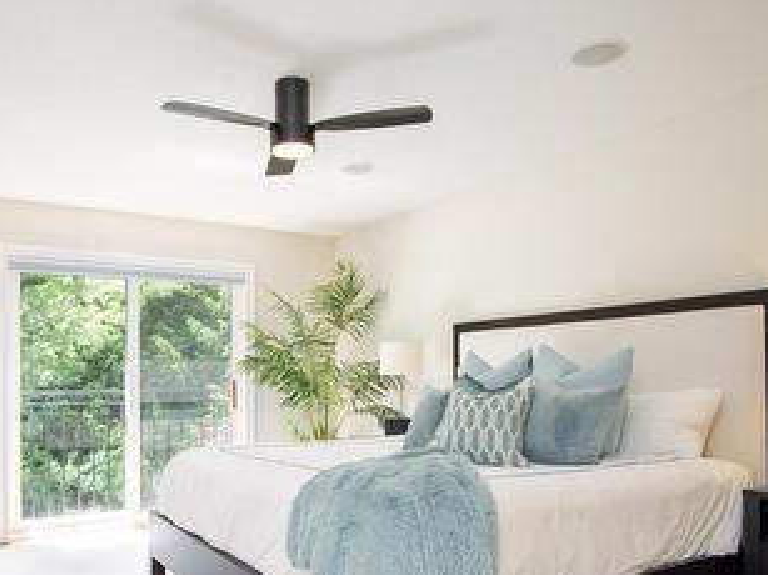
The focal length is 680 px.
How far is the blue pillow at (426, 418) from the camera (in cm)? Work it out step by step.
Edge pixels: (437, 388), (414, 450)
Real size ~ 34.8 cm
Size in pixels = sqrt((437 - 414)**2 + (450 - 388)**2) = 66 px
Depth = focal length * real size / size in pixels = 680 * 34.8 / 66 = 358.5 cm
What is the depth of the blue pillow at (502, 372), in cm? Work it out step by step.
Edge pixels: (461, 373), (532, 369)
Real size ~ 38.1 cm
Size in pixels = sqrt((532 - 461)**2 + (373 - 369)**2) = 71 px
Depth = focal length * real size / size in pixels = 680 * 38.1 / 71 = 364.9 cm
